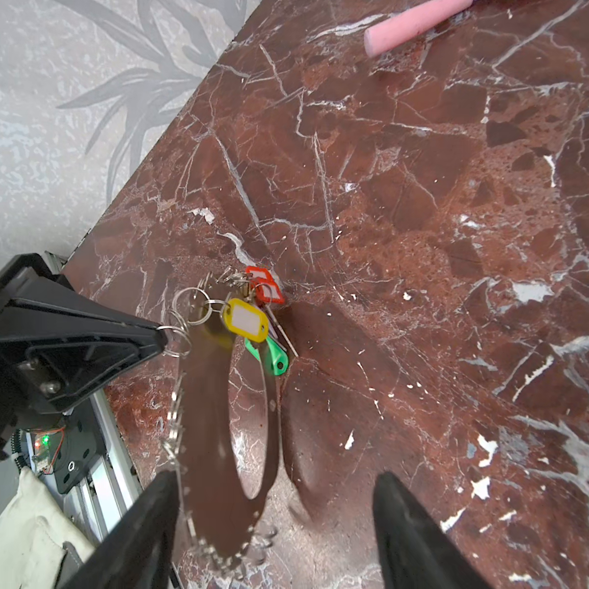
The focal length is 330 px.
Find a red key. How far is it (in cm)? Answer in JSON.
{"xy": [265, 291], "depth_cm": 28.0}
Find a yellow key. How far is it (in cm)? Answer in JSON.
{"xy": [246, 318], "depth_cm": 23.7}
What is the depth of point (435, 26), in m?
0.343
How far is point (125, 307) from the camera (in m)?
0.440
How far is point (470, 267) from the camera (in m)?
0.248
